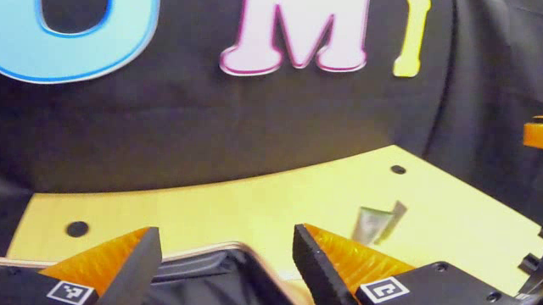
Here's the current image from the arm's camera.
Locate a pale wooden desk with one point. If something is missing from the image, reply None.
Answer:
225,202
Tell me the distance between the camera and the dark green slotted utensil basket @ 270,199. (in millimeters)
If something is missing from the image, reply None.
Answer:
None
